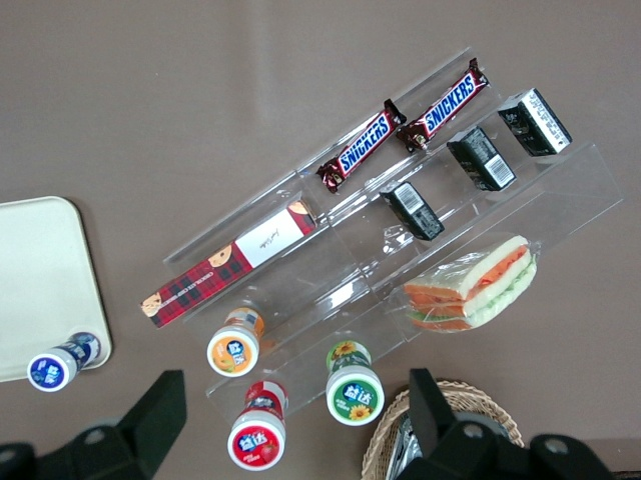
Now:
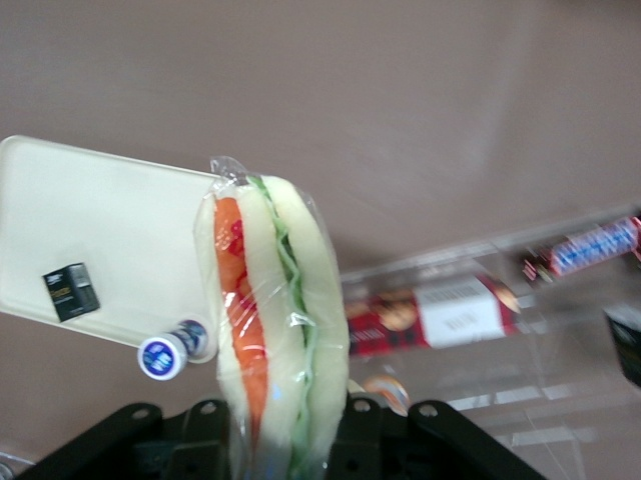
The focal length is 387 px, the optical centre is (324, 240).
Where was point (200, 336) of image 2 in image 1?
[90, 342]
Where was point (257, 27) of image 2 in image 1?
[24, 52]
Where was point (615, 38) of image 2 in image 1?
out of view
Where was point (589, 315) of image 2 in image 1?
hidden
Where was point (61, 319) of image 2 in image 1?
out of view
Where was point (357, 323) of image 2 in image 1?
[192, 273]
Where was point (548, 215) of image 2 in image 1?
[332, 131]
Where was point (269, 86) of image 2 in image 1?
[59, 103]
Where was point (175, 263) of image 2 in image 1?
[42, 288]
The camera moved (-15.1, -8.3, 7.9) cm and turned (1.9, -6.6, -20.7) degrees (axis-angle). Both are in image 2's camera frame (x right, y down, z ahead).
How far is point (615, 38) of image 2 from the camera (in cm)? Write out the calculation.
Match in image 1: out of view, so can't triangulate
Depth ≈ 44.4 cm
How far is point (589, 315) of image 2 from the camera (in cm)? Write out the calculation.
Match in image 1: hidden, so can't triangulate
Depth ≈ 47.3 cm
